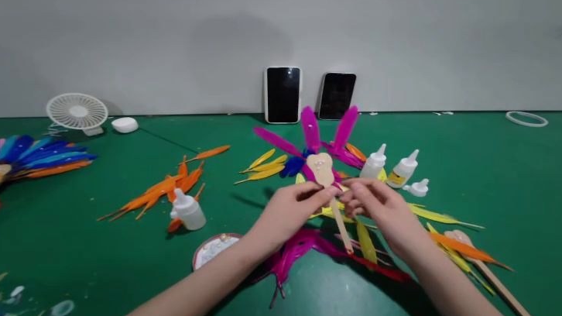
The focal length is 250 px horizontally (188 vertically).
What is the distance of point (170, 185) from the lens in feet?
1.365

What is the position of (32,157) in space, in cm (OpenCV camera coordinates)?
(-43.1, -0.2, 44.1)

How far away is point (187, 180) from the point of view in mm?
431

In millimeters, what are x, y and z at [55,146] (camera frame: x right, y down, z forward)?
(-422, -30, 474)

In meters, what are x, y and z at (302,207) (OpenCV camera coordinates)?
(0.024, 0.069, 0.266)

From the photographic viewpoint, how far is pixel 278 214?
25.7 cm

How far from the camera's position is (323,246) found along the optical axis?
0.328 meters

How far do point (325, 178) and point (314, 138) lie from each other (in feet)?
0.208

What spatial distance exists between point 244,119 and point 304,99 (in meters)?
0.161

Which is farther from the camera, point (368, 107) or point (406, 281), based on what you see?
point (368, 107)

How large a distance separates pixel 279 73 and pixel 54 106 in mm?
439

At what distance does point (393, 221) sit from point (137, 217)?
343 millimetres

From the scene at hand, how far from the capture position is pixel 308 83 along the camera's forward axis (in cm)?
55.3

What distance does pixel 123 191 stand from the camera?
0.416 m

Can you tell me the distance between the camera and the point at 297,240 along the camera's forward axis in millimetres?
333

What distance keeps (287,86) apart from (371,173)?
313 millimetres

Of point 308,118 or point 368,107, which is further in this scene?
point 368,107

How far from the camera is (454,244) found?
12.92 inches

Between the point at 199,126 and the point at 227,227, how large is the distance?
0.339m

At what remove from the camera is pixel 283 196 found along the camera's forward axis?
0.908ft
